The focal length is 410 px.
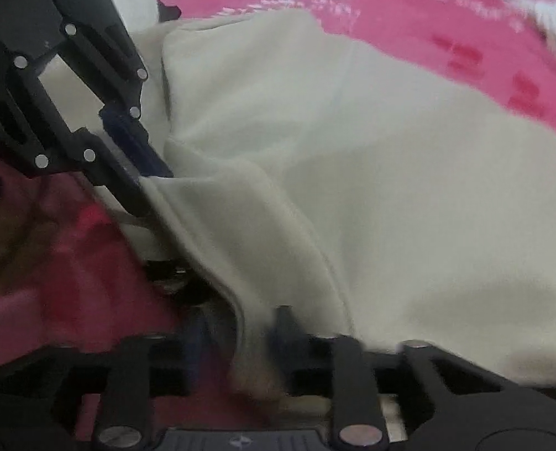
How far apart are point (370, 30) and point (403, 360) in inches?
20.29

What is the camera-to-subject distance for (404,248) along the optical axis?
185 millimetres

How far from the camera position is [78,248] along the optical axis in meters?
0.233

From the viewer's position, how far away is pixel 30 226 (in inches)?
9.55

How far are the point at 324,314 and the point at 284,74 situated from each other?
229 mm

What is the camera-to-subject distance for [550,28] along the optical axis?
0.574m

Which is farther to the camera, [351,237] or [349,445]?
[351,237]

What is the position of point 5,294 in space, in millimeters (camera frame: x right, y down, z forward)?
(-161, 42, 205)

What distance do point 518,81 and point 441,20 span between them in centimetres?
20.4

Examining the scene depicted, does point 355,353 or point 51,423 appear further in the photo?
point 355,353

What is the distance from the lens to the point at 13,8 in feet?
0.534

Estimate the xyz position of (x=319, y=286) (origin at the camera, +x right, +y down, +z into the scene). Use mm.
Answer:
(15, 22, 152)

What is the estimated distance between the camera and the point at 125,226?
23.8cm

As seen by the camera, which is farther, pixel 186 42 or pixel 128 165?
pixel 186 42

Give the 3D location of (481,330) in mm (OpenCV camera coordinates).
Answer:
(85, 44, 154)

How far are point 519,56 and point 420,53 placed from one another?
7.75 inches

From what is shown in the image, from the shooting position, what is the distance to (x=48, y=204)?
258 millimetres

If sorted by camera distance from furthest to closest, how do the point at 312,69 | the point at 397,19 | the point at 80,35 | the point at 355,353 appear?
the point at 397,19 → the point at 312,69 → the point at 80,35 → the point at 355,353

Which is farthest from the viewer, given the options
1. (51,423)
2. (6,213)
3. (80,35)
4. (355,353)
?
(6,213)

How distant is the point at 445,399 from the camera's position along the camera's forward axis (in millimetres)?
67

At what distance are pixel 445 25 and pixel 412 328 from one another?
0.575m

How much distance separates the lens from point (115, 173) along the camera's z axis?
21.1 cm

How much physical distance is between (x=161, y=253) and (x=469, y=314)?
15.9 cm
